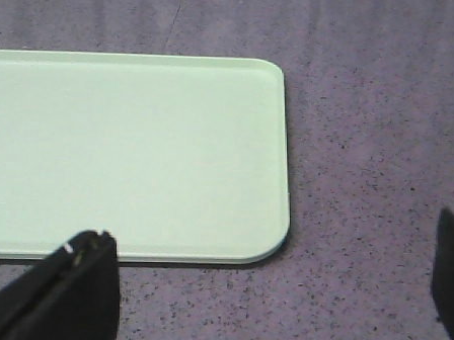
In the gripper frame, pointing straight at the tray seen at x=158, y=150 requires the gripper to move down.
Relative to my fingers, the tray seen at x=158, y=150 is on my left.
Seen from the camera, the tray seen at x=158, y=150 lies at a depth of 16.5 inches.
